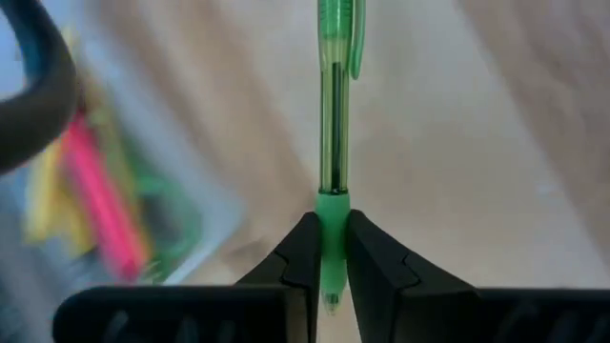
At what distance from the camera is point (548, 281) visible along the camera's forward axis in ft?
0.378

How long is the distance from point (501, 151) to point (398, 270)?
77 millimetres

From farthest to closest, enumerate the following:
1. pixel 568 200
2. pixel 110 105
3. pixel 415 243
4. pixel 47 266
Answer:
pixel 47 266 > pixel 110 105 > pixel 415 243 > pixel 568 200

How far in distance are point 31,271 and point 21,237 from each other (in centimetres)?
3.2

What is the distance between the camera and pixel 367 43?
0.127m

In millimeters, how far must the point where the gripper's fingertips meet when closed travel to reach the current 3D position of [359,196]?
35

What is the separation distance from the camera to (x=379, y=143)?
0.435 ft

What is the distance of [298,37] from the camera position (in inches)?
5.49

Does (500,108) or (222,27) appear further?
(222,27)

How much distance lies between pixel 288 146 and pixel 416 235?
0.236 ft

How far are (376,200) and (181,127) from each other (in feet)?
0.388

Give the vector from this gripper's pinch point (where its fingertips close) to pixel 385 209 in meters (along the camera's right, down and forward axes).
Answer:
(0.024, -0.004, 0.027)

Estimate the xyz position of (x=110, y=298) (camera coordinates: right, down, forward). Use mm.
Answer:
(-22, 14, 35)

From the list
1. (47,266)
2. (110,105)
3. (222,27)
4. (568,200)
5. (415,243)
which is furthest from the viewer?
(47,266)

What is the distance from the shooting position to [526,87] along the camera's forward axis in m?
0.107

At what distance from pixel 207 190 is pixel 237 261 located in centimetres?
4.5

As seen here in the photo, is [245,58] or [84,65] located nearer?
[245,58]

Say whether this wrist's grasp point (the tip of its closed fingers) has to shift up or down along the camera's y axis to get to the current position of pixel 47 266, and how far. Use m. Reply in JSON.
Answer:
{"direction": "down", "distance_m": 0.060}

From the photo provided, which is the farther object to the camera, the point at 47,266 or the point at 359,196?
the point at 47,266

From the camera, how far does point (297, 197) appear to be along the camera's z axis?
0.154 metres

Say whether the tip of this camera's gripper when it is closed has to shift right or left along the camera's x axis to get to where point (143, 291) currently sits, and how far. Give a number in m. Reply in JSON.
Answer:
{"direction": "left", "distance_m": 0.029}

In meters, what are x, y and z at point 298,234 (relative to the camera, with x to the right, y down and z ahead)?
(-0.002, 0.017, 0.086)

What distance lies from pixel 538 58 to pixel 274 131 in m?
0.109

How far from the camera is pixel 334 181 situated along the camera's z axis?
0.316 feet

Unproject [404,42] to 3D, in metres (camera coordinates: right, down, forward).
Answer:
(0.038, -0.052, 0.121)

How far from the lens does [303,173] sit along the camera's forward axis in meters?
0.151

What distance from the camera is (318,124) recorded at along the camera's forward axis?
143mm
